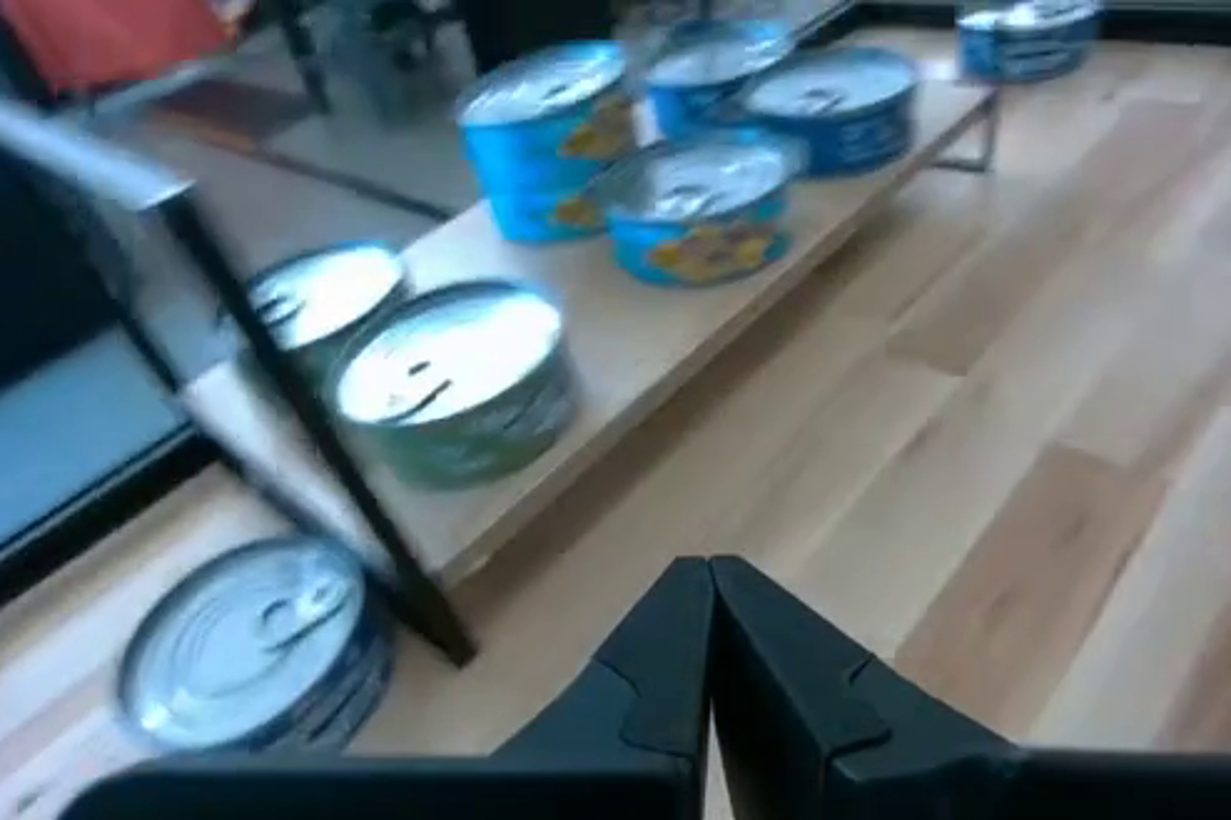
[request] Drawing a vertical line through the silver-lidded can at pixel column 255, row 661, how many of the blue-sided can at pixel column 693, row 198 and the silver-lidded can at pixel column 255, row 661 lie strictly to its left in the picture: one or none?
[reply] none
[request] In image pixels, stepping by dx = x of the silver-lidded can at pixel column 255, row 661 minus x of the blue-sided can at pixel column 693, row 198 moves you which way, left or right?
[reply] left
